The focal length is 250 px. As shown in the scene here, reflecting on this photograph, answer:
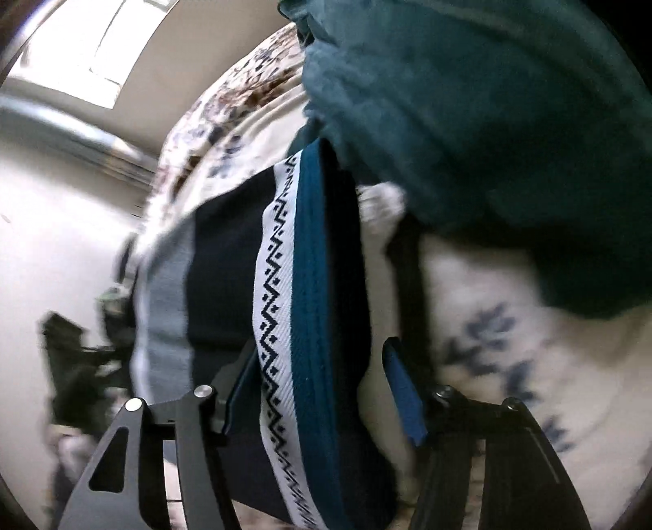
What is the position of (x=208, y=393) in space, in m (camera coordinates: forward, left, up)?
(0.072, 0.038, -0.039)

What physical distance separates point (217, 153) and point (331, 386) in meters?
0.67

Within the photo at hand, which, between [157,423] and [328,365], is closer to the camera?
[157,423]

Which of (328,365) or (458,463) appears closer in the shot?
(458,463)

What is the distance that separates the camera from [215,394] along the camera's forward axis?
0.239ft

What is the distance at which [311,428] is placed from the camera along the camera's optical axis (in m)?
0.08

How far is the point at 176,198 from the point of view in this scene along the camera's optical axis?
679 mm

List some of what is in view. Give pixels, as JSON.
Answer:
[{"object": "sweater", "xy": [310, 326]}]

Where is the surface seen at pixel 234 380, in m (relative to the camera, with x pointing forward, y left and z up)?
(0.081, 0.032, -0.038)

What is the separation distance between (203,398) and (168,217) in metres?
0.78

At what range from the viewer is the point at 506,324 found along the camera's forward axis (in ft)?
0.48

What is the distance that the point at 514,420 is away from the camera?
0.167 ft

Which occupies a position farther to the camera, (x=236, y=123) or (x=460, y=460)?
(x=236, y=123)

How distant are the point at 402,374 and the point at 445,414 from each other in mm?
25

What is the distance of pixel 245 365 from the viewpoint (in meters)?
0.09

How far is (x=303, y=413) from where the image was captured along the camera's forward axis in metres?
0.09

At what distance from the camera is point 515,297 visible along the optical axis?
14.4 cm

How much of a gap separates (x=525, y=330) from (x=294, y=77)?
0.61m
